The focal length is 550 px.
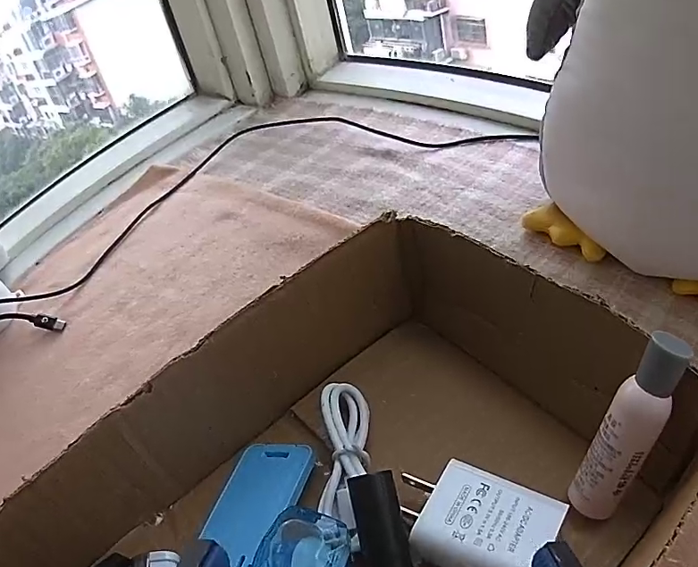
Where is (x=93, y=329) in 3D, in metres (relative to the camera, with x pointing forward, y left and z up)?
(0.344, 0.172, -0.024)

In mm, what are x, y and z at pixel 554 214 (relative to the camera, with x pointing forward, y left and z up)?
(318, -122, 46)

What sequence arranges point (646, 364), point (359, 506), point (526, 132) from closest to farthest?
point (646, 364), point (359, 506), point (526, 132)

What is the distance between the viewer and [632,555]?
15.4 cm

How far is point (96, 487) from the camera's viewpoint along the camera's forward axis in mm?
198

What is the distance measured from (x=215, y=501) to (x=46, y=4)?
48.0cm

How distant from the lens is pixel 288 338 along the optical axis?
23.6cm

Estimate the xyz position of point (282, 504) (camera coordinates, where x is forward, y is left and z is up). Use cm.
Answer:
(20.1, 2.7, -8.5)

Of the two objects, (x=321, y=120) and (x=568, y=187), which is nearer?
(x=568, y=187)

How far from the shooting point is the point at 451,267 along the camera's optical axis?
0.783 feet

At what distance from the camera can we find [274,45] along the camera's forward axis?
52.3cm

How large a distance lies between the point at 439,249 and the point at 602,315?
8.0cm

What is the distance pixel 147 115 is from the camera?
1.776 feet

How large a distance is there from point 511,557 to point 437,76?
1.430 feet

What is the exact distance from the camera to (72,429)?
28.0cm

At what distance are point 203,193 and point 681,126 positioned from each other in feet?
1.15

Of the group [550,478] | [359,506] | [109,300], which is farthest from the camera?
[109,300]

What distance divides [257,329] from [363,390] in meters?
0.06

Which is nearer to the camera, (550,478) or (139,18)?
(550,478)

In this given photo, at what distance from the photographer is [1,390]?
0.33m

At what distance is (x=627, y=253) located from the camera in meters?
0.27

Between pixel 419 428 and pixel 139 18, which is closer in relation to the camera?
pixel 419 428

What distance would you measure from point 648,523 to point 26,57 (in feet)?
1.91
